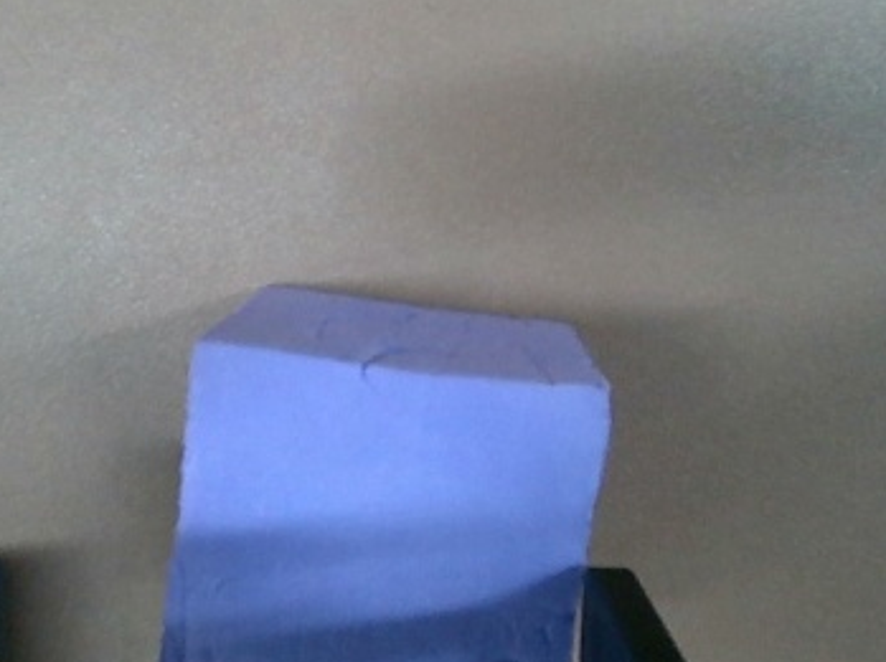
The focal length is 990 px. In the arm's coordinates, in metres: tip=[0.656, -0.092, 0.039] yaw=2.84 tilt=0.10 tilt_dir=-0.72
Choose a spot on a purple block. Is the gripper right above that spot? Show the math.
Purple block: pixel (389, 528)
Spot straight below the gripper: (294, 615)
Gap right in the image: about 0.018 m
Gap up in the image: about 0.021 m
Image right, in the arm's axes = (cos(yaw), sin(yaw)) = (cos(2.84), sin(2.84)) = (-0.955, 0.297)
Image up, in the arm's axes = (-sin(yaw), cos(yaw)) = (-0.297, -0.955)
Move = gap right * image right + gap up * image up = 0.018 * (-0.955, 0.297) + 0.021 * (-0.297, -0.955) = (-0.023, -0.015) m
Target = tip + move = (0.656, -0.092) + (-0.023, -0.015) = (0.633, -0.107) m
Length of the move = sqrt((-0.023)^2 + (-0.015)^2) = 0.027 m
Lined up (within 0.02 m)? 0.027 >= 0.02, so no
